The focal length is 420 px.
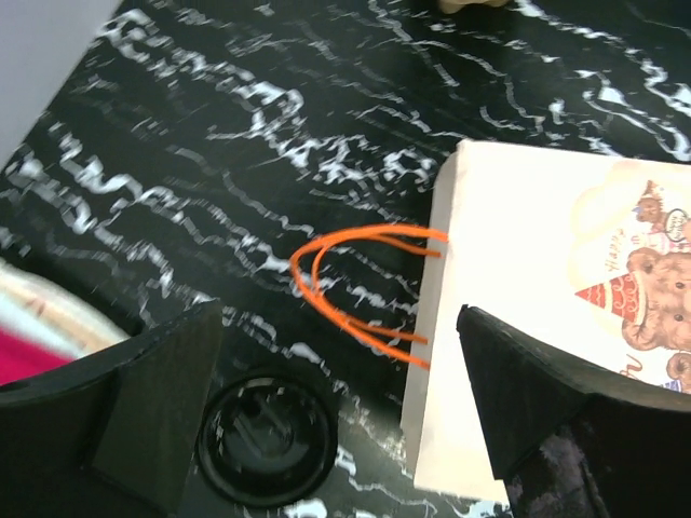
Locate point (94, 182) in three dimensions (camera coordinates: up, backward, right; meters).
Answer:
(0.075, -0.389, -0.235)

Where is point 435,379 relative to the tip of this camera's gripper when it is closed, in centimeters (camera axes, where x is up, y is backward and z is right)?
(-4.5, -8.5, 5.1)

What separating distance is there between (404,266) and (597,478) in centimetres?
29.4

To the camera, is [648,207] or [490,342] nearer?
[490,342]

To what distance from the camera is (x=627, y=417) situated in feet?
0.20

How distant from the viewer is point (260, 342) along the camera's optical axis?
361mm

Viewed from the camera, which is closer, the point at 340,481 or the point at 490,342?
the point at 490,342

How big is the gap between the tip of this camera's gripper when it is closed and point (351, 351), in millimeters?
213

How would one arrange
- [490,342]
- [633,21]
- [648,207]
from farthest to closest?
[633,21]
[648,207]
[490,342]

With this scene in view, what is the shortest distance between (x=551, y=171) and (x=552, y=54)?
0.645 ft

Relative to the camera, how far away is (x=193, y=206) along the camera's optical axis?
0.38 metres

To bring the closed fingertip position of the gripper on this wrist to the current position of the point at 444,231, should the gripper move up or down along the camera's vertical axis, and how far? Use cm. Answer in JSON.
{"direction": "up", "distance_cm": 3.9}

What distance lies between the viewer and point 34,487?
6.2 centimetres

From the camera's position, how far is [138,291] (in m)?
0.37

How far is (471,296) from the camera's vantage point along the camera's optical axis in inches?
9.35

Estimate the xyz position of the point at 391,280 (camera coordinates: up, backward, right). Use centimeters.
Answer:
(-1.5, -36.0, 3.8)

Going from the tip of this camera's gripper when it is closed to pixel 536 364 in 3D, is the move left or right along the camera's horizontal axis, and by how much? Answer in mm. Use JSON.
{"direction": "right", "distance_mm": 43}

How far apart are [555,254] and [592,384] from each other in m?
0.17

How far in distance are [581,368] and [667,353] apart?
18.9 centimetres

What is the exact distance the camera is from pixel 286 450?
276 millimetres

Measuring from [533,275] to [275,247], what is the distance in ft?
0.71

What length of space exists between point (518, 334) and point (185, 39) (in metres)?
0.42

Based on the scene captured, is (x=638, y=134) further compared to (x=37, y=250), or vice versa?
(x=37, y=250)

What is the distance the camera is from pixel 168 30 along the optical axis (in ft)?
1.32

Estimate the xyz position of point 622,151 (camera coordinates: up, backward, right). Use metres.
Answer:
(0.096, -0.360, 0.238)

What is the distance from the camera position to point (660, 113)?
36.2 cm

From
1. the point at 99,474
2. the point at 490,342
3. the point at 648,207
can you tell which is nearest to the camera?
the point at 99,474
